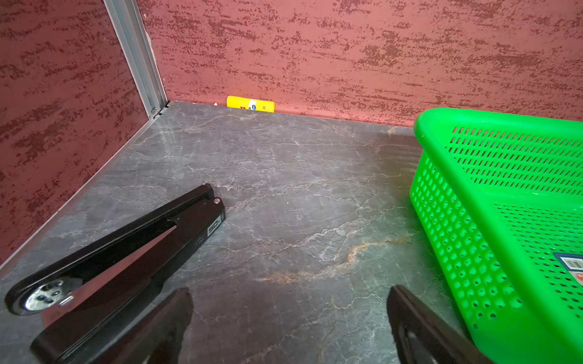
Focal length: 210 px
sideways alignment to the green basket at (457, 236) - Right: 14cm
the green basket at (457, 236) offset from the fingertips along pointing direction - 7cm
